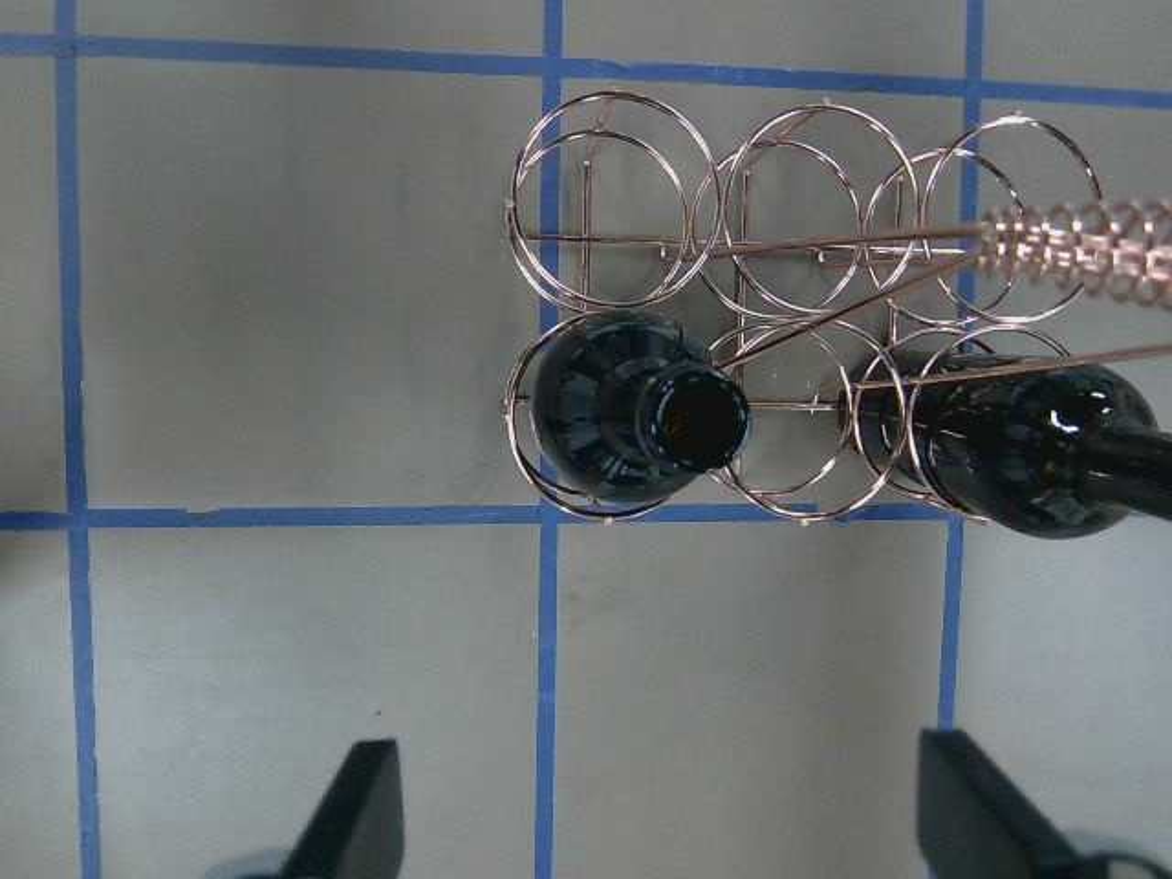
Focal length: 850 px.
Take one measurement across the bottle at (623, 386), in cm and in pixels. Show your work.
Physical size: about 7.0 cm
Endpoints: (586, 318), (678, 488)
Apparent size = sqrt((678 - 586)^2 + (488 - 318)^2) = 193 px
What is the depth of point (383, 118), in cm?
43.8
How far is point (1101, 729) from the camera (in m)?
0.517
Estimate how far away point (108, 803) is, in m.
0.451
